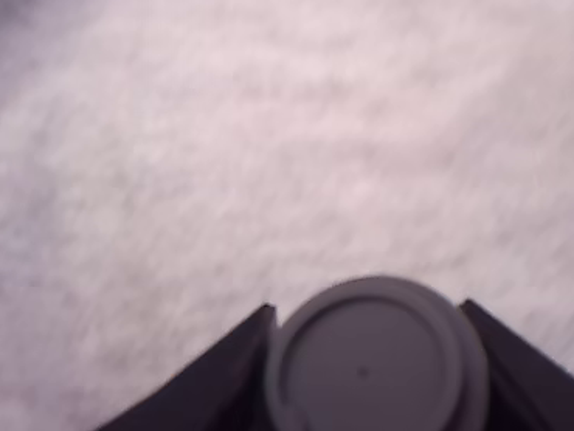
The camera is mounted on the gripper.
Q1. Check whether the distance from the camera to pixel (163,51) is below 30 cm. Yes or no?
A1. Yes

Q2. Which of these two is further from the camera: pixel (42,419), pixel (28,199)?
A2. Pixel (28,199)

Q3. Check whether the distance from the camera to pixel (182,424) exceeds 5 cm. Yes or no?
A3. Yes

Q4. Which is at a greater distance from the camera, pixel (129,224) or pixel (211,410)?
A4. Pixel (129,224)

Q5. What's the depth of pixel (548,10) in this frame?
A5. 21.8 cm

